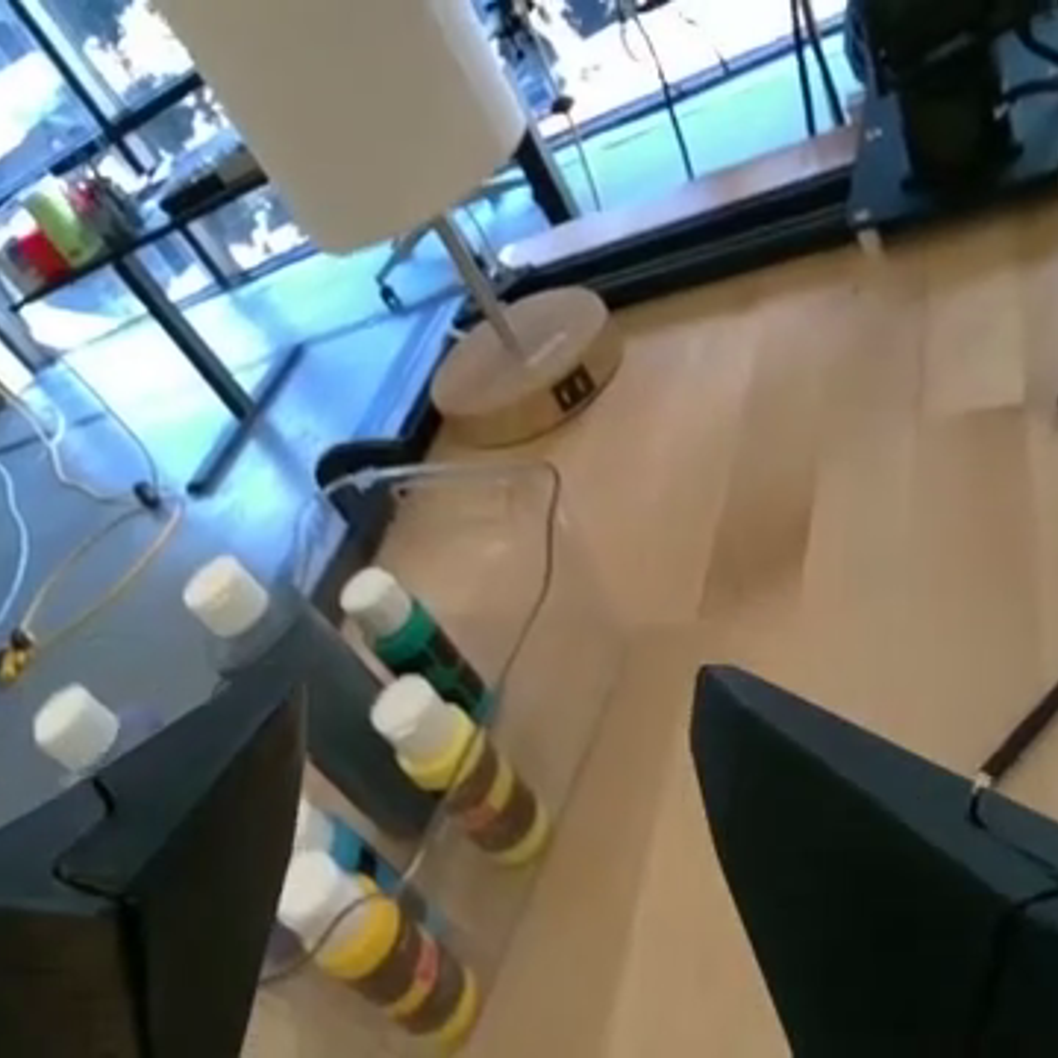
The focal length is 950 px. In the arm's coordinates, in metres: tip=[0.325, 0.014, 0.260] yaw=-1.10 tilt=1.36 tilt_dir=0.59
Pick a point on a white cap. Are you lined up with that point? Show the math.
White cap: pixel (227, 598)
Going straight down, the gripper lands: below the picture
Error right in the picture ≈ -0.146 m
Error up in the picture ≈ 0.222 m
Picture right, in the arm's axes = (cos(yaw), sin(yaw)) = (cos(-1.10), sin(-1.10)) = (0.454, -0.891)
Picture up, in the arm's axes = (-sin(yaw), cos(yaw)) = (0.891, 0.454)
Move = error right × picture right + error up × picture up = -0.146 × (0.454, -0.891) + 0.222 × (0.891, 0.454) = (0.132, 0.231) m
Goal = tip + move = (0.325, 0.014) + (0.132, 0.231) = (0.457, 0.245) m
Distance to move = √(0.132² + 0.231²) = 0.266 m
Lined up (within 0.02 m)? 0.266 ≥ 0.02, so no
